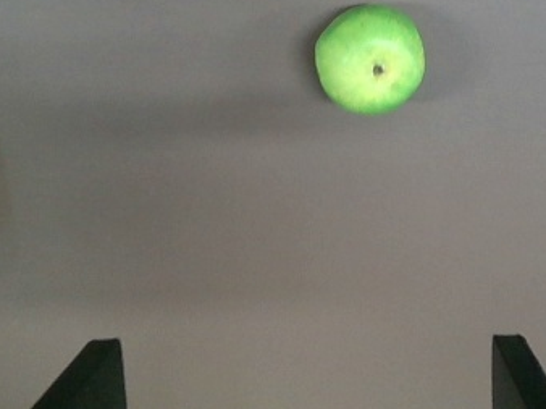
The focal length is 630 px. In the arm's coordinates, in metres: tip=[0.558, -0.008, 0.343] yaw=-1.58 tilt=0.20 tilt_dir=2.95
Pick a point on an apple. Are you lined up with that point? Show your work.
Apple: pixel (369, 54)
Where the gripper would land: (343, 81)
Gap right in the picture: about 0.018 m
Gap up in the picture: about 0.019 m
Picture right, in the arm's axes = (cos(yaw), sin(yaw)) = (cos(-1.58), sin(-1.58)) = (-0.009, -1.000)
Picture up, in the arm's axes = (-sin(yaw), cos(yaw)) = (1.000, -0.009)
Move = gap right * picture right + gap up * picture up = 0.018 * (-0.009, -1.000) + 0.019 * (1.000, -0.009) = (0.019, -0.018) m
New position = tip + move = (0.558, -0.008) + (0.019, -0.018) = (0.577, -0.026) m
Distance to move = sqrt(0.019^2 + (-0.018)^2) = 0.026 m
Lined up (within 0.02 m)? 0.026 >= 0.02, so no
